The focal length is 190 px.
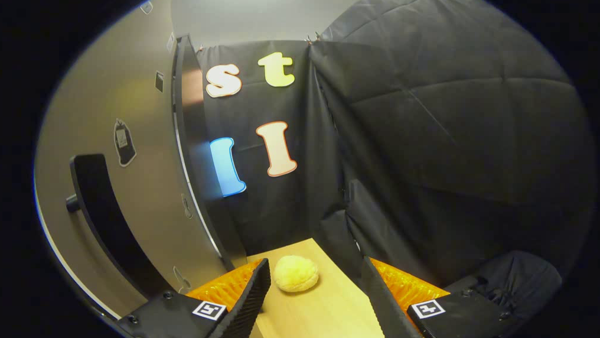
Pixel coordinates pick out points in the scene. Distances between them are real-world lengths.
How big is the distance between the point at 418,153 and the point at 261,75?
2.949ft

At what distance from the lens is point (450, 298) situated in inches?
1.93

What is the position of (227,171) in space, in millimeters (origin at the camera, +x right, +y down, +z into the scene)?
(-340, 10, 844)

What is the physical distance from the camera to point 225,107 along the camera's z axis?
2.799 ft

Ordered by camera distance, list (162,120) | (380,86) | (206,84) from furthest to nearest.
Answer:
(206,84)
(380,86)
(162,120)

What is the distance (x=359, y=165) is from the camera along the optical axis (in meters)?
0.86

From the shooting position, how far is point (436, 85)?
38.1cm

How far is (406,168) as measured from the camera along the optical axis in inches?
23.19

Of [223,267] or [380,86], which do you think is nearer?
[223,267]

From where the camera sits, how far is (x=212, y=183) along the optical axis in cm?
52.0

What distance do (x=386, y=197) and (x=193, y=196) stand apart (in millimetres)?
703

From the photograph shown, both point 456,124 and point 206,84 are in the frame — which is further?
point 206,84

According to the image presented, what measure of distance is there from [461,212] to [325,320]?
58.1 centimetres

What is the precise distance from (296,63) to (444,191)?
1076 mm

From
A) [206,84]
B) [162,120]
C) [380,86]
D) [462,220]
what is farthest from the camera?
[206,84]

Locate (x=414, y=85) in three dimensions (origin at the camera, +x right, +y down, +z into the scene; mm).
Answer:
(343, -303, 452)

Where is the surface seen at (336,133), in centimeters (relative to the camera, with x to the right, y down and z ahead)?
(19.0, -21.4, 97.7)

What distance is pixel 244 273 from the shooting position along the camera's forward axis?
0.367 feet

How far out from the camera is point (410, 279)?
0.285 ft

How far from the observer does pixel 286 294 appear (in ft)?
1.86

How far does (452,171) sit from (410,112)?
0.806 feet

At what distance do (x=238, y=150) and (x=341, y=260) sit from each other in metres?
0.90

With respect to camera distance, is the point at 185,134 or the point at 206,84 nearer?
the point at 185,134
